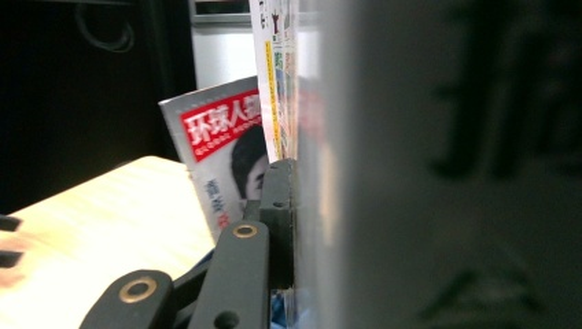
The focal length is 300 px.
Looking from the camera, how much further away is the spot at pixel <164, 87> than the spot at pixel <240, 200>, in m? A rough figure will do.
approximately 1.3 meters
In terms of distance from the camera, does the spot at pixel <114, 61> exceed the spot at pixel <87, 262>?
yes
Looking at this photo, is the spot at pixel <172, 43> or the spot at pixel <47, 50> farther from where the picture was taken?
the spot at pixel <172, 43>
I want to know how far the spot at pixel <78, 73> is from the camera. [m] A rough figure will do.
approximately 1.4 meters
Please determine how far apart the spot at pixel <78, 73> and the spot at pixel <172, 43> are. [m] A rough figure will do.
approximately 0.5 meters
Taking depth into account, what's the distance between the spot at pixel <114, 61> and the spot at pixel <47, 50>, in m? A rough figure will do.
approximately 0.3 meters
